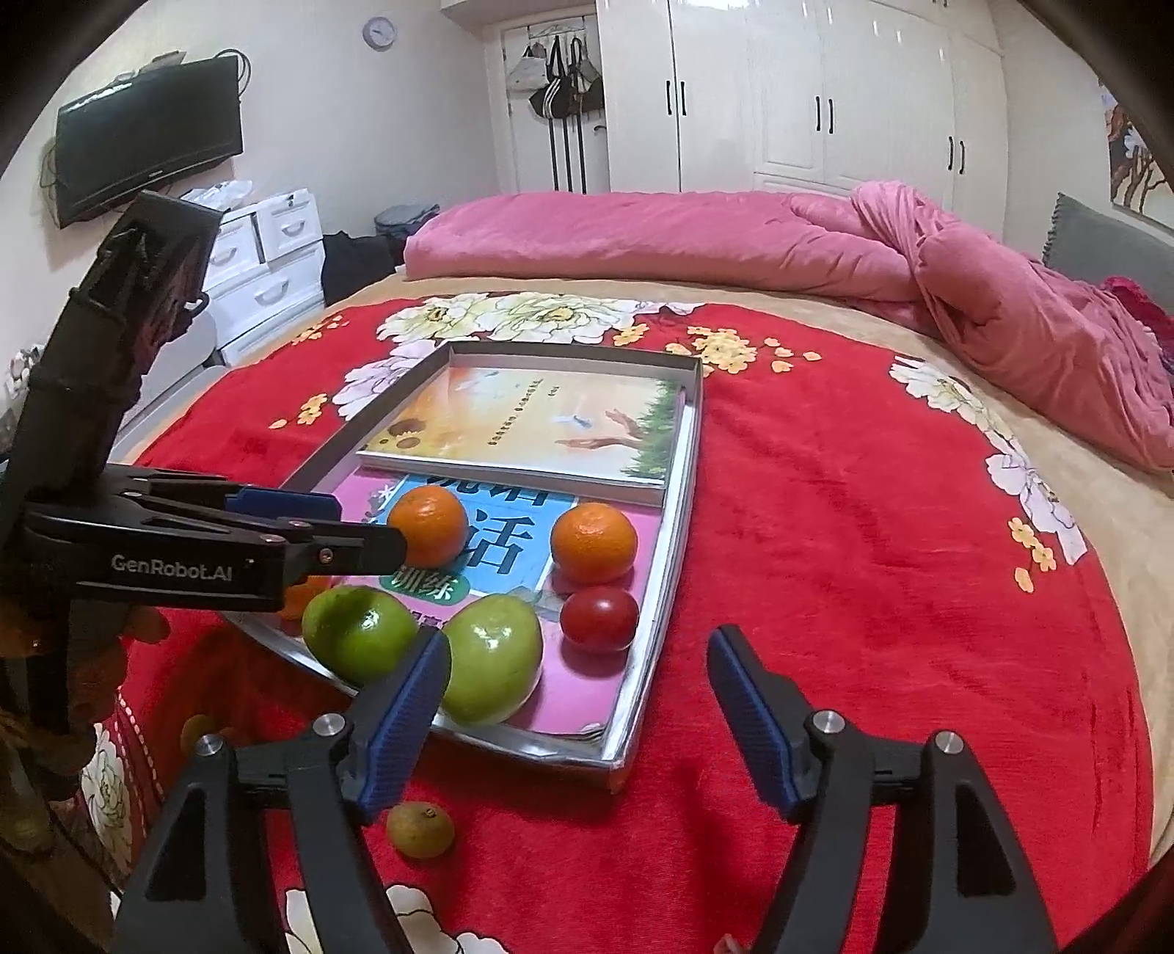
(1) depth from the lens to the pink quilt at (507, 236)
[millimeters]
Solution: 673 millimetres.
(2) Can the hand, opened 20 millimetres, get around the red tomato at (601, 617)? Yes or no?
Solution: No.
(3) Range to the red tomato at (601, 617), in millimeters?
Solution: 168 millimetres.
